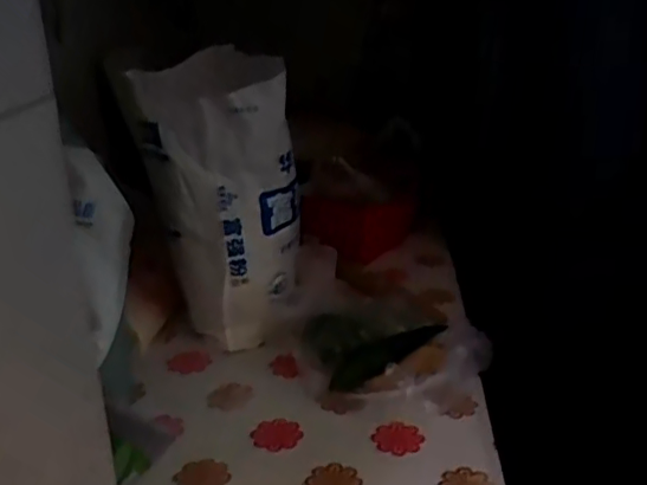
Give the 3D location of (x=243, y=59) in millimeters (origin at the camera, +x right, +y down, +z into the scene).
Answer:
(-93, -212, 788)

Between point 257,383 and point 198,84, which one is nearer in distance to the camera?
point 198,84

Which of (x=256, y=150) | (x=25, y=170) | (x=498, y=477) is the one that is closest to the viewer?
(x=25, y=170)

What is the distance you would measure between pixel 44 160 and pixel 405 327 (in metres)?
0.55

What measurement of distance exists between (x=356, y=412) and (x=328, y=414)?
0.03 m

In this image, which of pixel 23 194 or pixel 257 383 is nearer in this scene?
pixel 23 194

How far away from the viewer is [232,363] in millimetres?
859

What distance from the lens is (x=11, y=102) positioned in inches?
16.07

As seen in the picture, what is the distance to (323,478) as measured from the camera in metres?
0.69

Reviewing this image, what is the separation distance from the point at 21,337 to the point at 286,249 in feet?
1.39

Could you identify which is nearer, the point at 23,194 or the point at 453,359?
the point at 23,194

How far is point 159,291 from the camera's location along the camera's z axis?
3.050 ft

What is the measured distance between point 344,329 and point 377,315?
0.07 m

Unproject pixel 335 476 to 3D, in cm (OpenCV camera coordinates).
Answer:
(1.2, 23.8, 68.8)

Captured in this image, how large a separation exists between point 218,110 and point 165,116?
7.0cm

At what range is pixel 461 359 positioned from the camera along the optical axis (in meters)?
0.80

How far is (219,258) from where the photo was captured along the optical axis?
85.1 centimetres

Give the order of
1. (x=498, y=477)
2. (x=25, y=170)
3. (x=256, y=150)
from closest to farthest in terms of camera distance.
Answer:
(x=25, y=170) < (x=498, y=477) < (x=256, y=150)

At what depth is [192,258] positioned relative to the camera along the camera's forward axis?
2.862ft

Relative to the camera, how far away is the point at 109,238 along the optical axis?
2.106ft

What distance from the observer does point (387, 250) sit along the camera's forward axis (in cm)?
108.2

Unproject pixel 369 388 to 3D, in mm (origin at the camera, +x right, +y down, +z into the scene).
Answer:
(54, 171, 789)

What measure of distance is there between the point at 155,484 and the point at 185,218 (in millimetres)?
313
